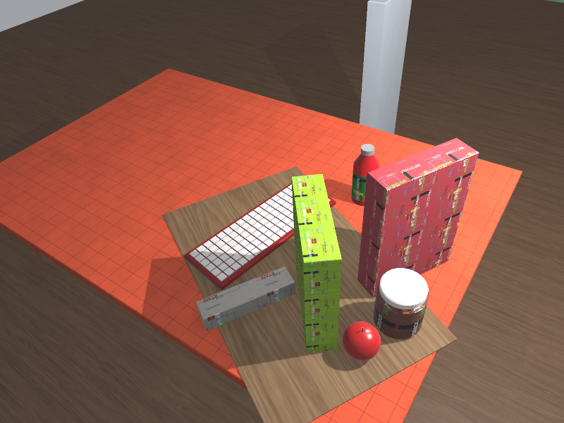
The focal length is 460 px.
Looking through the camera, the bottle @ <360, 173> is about 104.5 centimetres away.
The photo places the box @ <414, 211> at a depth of 78.7 centimetres.
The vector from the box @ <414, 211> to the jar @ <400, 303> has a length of 15.9 centimetres.
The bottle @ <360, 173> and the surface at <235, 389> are 98.4 centimetres apart.
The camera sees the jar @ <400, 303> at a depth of 76.6 centimetres.
